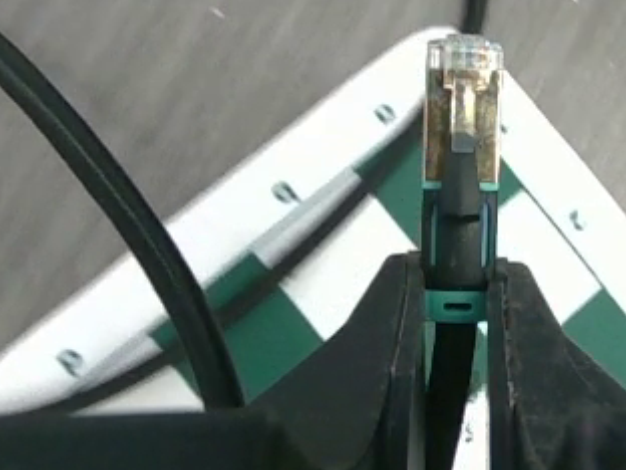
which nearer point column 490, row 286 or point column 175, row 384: point column 490, row 286
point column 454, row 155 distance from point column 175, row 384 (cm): 15.2
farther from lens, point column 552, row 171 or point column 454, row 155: point column 552, row 171
